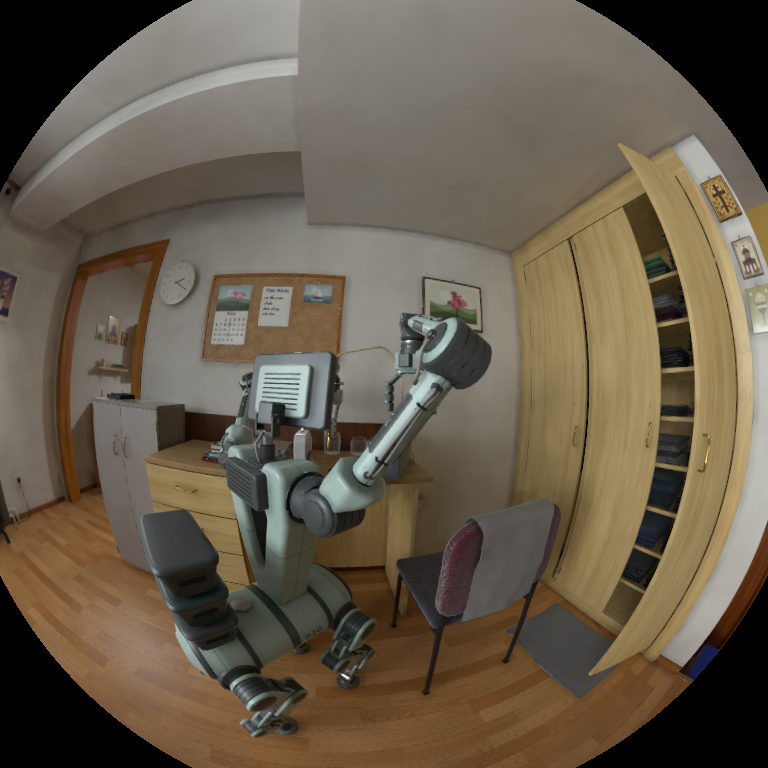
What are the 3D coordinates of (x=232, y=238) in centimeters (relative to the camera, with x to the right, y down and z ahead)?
(-98.2, -94.3, 129.0)

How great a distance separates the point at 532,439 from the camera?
4.795 feet

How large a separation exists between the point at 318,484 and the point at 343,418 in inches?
37.69

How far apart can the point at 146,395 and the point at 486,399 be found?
2.212m

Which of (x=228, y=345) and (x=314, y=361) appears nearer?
(x=314, y=361)

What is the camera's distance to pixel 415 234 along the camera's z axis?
59.87 inches

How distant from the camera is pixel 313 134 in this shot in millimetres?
688

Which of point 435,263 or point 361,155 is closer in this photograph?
point 361,155

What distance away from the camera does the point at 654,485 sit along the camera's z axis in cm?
61.1

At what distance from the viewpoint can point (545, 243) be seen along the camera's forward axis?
4.224 feet

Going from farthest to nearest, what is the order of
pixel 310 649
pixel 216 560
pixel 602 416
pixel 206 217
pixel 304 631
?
1. pixel 206 217
2. pixel 602 416
3. pixel 310 649
4. pixel 304 631
5. pixel 216 560

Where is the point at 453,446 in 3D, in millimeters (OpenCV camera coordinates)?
(427, 384, 1518)

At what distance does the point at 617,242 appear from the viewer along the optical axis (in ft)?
2.492

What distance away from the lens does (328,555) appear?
1.322 meters

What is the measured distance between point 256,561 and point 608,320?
168.1cm

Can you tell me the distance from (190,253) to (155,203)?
2.219 ft

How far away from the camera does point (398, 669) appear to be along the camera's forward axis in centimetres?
59.9

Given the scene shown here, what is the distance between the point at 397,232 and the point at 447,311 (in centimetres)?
62.6

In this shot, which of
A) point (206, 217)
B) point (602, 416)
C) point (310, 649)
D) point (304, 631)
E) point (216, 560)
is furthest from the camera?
point (206, 217)

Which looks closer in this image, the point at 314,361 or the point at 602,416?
the point at 314,361

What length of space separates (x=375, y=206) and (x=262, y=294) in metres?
0.826

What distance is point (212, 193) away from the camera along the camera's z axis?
1.174m

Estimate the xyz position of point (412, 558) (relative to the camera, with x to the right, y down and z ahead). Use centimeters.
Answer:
(11.8, 72.4, 90.1)
